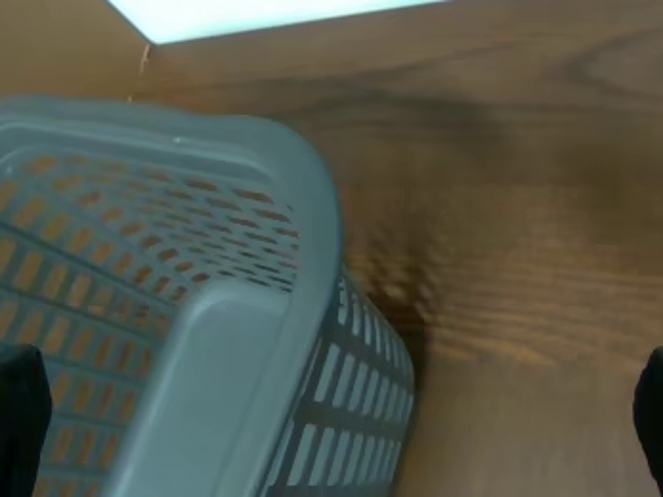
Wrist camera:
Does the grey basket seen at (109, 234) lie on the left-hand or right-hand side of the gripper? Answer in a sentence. From the hand's current position, the grey basket seen at (109, 234) is to the left.
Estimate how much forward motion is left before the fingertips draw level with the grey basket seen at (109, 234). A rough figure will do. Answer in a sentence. The forward offset of the grey basket seen at (109, 234) from the gripper's fingertips along the tool axis is 33 centimetres.
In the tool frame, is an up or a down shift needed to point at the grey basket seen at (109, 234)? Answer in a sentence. In gripper coordinates, the vertical direction toward the grey basket seen at (109, 234) is down.
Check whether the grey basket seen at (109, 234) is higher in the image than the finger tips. Yes.
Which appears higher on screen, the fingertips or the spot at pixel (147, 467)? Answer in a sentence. In the image, the fingertips appear higher than the spot at pixel (147, 467).
